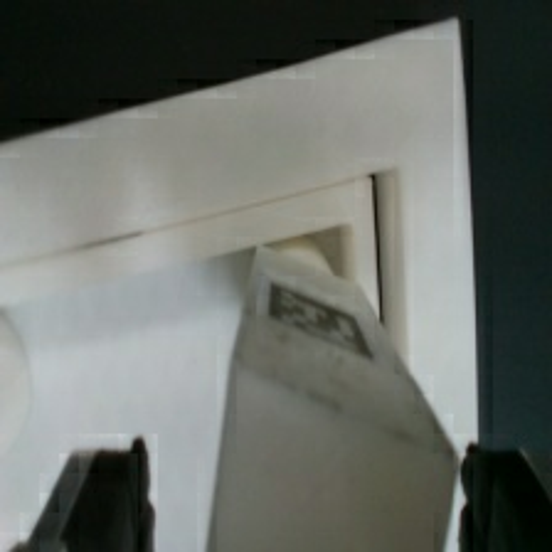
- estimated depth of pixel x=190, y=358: 0.14 m
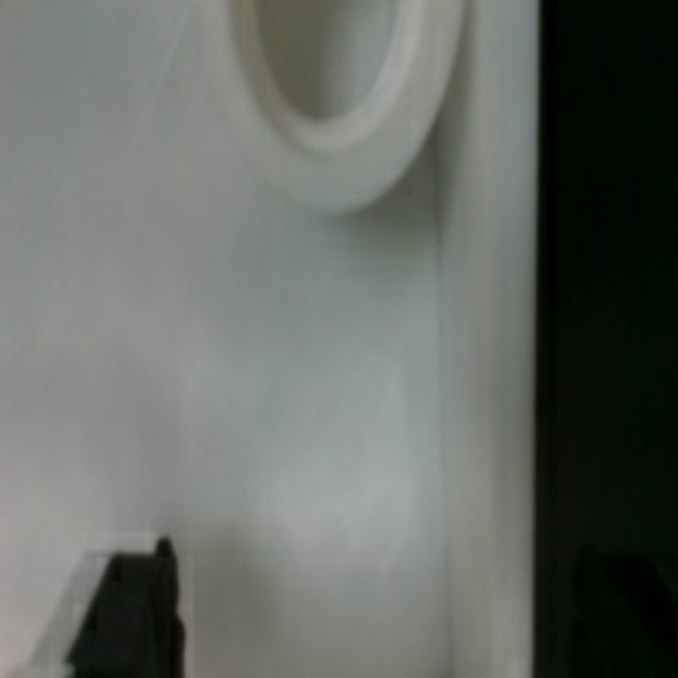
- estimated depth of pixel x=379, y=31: 0.08 m
